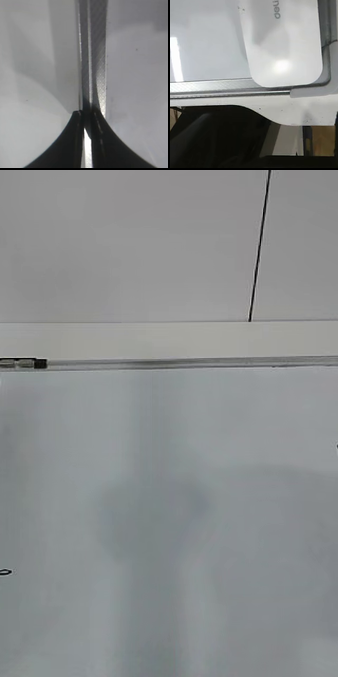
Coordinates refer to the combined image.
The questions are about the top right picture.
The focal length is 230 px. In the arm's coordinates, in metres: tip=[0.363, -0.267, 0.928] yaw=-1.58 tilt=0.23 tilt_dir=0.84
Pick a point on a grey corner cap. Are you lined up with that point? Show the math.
Grey corner cap: at (333, 79)
Going straight down, the gripper lands at: (288, 84)
Error right in the image ≈ 0.039 m
Error up in the image ≈ 0.001 m
Image right, in the arm's axes = (cos(yaw), sin(yaw)) = (cos(-1.58), sin(-1.58)) = (-0.009, -1.000)
Image up, in the arm's axes = (-sin(yaw), cos(yaw)) = (1.000, -0.009)
Move = error right × image right + error up × image up = 0.039 × (-0.009, -1.000) + 0.001 × (1.000, -0.009) = (0.001, -0.039) m
Target = tip + move = (0.363, -0.267) + (0.001, -0.039) = (0.364, -0.306) m
Distance to move = √(0.001² + (-0.039)²) = 0.039 m
Lined up (within 0.02 m)? 0.039 ≥ 0.02, so no
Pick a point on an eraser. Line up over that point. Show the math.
Eraser: at (282, 28)
Going straight down, the gripper lands at: (288, 84)
Error right in the image ≈ -0.005 m
Error up in the image ≈ 0.048 m
Image right, in the arm's axes = (cos(yaw), sin(yaw)) = (cos(-1.58), sin(-1.58)) = (-0.009, -1.000)
Image up, in the arm's axes = (-sin(yaw), cos(yaw)) = (1.000, -0.009)
Move = error right × image right + error up × image up = -0.005 × (-0.009, -1.000) + 0.048 × (1.000, -0.009) = (0.048, 0.005) m
Target = tip + move = (0.363, -0.267) + (0.048, 0.005) = (0.411, -0.262) m
Distance to move = √(0.048² + 0.005²) = 0.048 m
Lined up to begin with (within 0.02 m)? 0.048 ≥ 0.02, so no
